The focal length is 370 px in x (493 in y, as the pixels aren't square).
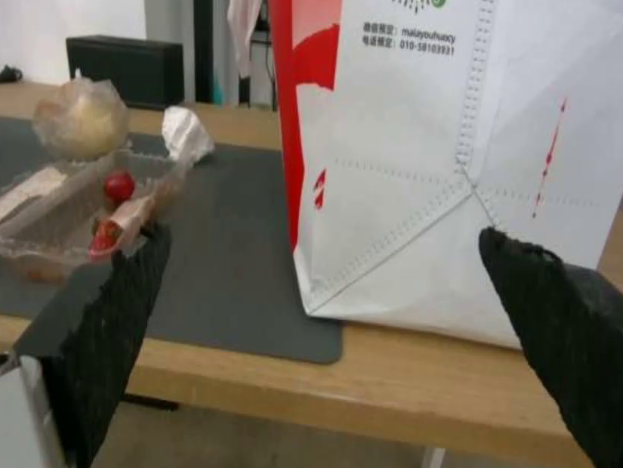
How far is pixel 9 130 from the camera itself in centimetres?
55.2

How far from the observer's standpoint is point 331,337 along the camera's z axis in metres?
0.283

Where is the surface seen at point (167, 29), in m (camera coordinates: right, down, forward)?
(-0.373, -0.395, 0.922)

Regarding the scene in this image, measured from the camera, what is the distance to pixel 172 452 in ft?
3.524

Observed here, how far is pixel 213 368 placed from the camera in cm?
24.7

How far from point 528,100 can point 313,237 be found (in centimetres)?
15.8

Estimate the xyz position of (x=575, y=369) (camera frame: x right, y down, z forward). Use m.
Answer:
(0.061, 0.024, 0.087)

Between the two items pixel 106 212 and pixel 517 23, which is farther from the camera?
pixel 106 212

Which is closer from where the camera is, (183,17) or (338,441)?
(183,17)

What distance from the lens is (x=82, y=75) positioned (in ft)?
2.412

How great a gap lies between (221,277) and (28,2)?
0.886m

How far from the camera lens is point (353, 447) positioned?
3.902 feet

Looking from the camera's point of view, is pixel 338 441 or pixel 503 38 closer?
pixel 503 38

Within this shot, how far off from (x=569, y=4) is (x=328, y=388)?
23.1 cm

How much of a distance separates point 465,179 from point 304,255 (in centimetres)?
12.6

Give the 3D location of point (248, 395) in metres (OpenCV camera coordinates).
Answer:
(-0.043, 0.083, 0.248)

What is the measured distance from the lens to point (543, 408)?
0.883 ft

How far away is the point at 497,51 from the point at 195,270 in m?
0.261

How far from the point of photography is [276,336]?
0.901ft

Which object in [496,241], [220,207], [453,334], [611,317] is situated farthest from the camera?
[220,207]

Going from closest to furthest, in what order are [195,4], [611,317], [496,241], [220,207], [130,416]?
1. [611,317]
2. [496,241]
3. [220,207]
4. [195,4]
5. [130,416]

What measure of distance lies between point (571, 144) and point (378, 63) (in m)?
0.131

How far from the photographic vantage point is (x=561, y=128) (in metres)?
0.242
